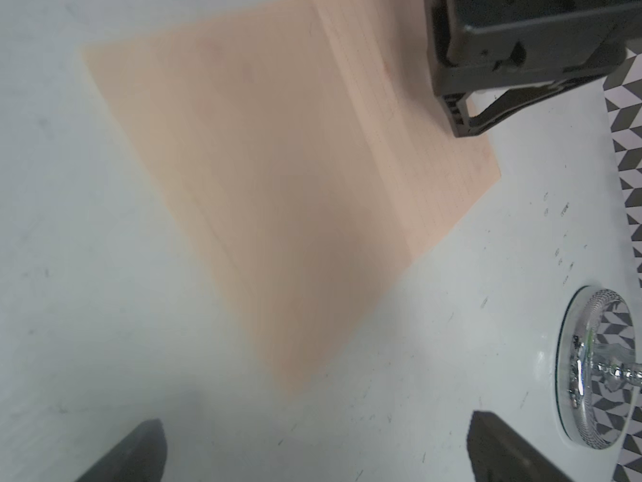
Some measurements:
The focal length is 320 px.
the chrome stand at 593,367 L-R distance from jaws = right: 26.5 cm
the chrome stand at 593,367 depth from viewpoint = 27.5 cm
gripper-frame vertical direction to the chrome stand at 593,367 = down
